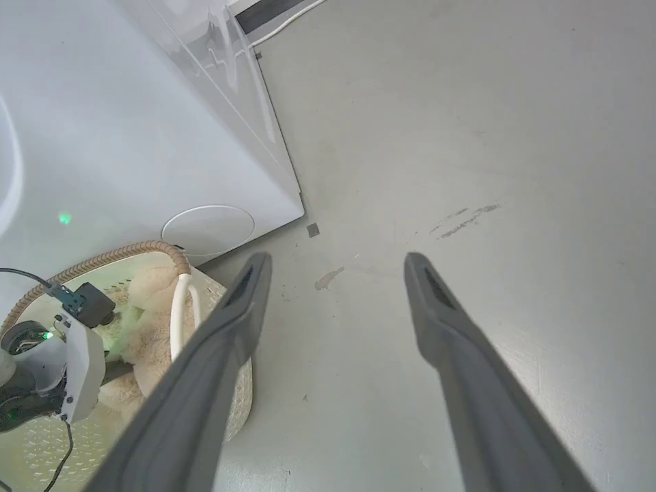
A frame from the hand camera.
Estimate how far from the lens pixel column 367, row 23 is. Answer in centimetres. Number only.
61.2
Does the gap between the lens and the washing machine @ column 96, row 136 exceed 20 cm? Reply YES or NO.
YES
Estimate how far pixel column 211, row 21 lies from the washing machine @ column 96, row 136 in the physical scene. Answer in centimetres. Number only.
28.3
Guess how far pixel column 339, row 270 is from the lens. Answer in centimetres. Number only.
45.2
